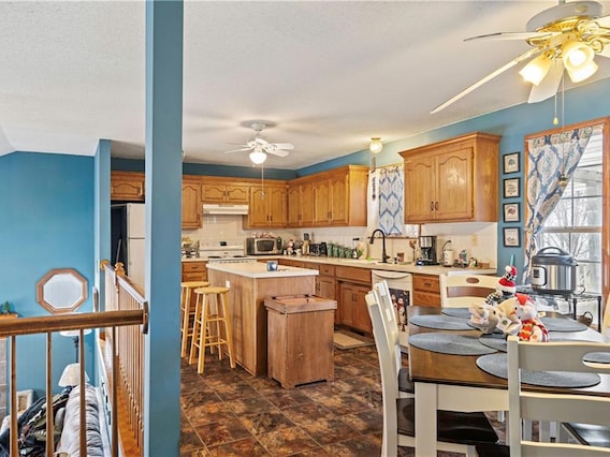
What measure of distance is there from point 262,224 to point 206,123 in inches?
122

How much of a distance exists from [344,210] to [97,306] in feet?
11.9

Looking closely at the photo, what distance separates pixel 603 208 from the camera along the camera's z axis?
135 inches

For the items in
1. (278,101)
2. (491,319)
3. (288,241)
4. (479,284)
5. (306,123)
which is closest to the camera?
(491,319)

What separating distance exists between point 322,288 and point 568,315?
10.9 ft

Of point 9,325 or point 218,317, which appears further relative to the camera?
point 218,317

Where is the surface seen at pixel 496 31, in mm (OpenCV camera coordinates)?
(1178, -1213, 2594)

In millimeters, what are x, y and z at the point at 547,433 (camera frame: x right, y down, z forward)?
(1188, 1010, 2077)

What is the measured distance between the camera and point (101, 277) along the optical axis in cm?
523

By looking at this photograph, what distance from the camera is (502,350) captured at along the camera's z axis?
1875mm

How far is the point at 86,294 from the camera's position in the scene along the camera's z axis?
6197mm

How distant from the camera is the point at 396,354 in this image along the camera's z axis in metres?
2.28

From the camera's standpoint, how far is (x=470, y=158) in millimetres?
4181

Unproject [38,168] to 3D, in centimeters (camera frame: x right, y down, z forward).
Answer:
(-392, -87, 600)

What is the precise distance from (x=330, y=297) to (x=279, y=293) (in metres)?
1.95

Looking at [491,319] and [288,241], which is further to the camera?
[288,241]

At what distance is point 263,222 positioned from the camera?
7.44 metres

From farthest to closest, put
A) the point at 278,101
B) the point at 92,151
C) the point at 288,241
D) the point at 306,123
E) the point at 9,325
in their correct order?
1. the point at 288,241
2. the point at 92,151
3. the point at 306,123
4. the point at 278,101
5. the point at 9,325

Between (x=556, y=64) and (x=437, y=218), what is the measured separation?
2438 millimetres

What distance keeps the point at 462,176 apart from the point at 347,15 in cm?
249

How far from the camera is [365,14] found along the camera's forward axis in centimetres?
231

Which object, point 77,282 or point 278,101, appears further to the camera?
point 77,282

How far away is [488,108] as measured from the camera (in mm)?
4214
